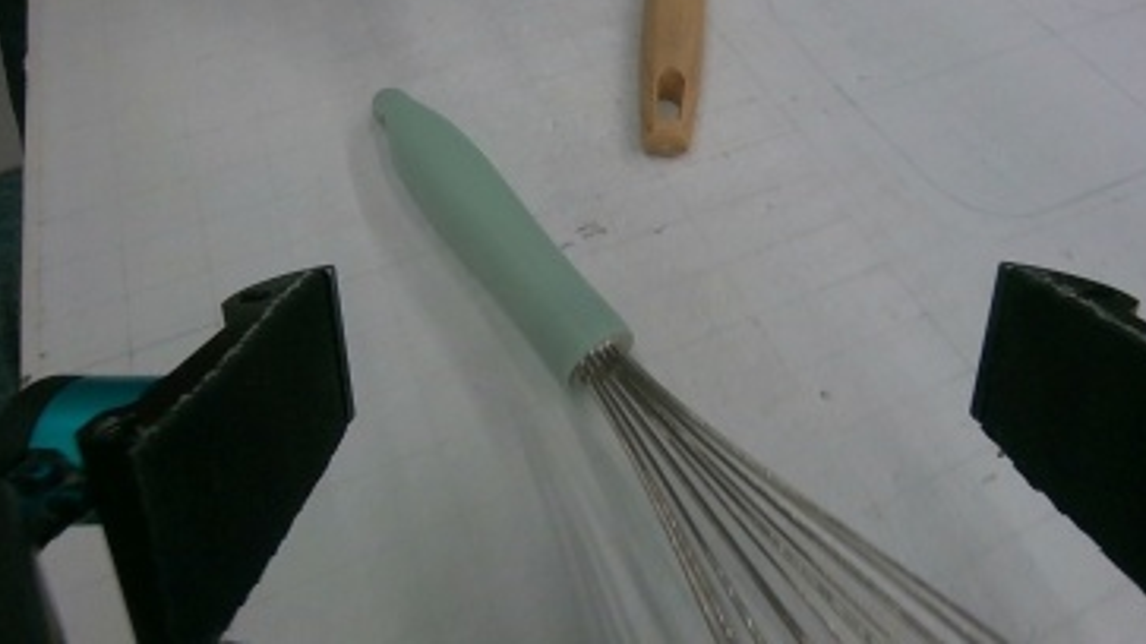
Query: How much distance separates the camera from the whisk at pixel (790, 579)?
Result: 16.0 cm.
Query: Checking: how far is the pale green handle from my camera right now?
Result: 19.7 cm.
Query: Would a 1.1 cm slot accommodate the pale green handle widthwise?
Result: No.
